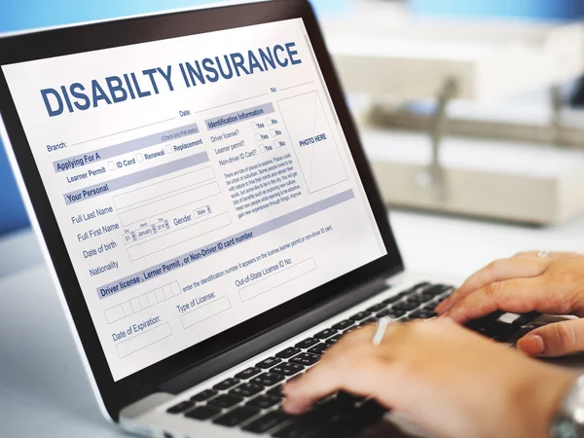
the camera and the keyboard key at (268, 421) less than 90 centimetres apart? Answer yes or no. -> Yes.
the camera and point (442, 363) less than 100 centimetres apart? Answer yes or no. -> Yes.
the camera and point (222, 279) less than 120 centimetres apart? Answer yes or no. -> Yes.
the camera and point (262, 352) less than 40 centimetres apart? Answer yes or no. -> No.
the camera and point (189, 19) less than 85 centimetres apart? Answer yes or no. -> Yes.
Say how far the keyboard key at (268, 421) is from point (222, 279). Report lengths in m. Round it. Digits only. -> 0.09
